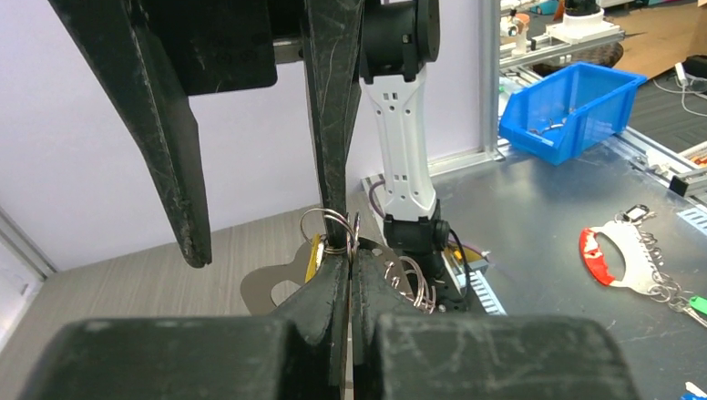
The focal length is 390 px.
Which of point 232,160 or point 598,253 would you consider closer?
point 598,253

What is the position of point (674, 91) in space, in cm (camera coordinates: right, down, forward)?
(201.2, -67.9, 244.3)

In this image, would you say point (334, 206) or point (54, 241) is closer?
point (334, 206)

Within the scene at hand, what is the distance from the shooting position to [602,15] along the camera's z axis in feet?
4.121

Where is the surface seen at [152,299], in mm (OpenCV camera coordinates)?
(-371, 184, 721)

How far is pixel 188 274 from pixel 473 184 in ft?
1.942

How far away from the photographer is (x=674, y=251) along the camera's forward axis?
1.877ft

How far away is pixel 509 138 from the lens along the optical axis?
85.3 centimetres

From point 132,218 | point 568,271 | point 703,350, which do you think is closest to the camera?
point 703,350

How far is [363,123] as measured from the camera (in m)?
0.808

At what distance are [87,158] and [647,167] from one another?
1060 millimetres

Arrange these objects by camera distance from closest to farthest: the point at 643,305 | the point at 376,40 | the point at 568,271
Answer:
the point at 376,40
the point at 643,305
the point at 568,271

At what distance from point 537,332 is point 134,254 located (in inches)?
37.54

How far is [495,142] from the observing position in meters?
0.869

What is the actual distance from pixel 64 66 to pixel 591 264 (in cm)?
89.9

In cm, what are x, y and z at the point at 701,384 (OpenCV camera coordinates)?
(38.7, 20.4, 42.8)

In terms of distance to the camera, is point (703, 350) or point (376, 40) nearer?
point (376, 40)

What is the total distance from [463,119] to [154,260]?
0.715 m

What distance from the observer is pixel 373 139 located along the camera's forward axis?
83.4 cm

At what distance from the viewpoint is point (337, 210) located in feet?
0.422

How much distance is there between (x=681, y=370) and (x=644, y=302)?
0.095m

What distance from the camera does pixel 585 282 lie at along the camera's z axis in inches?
22.16

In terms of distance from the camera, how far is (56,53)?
645mm
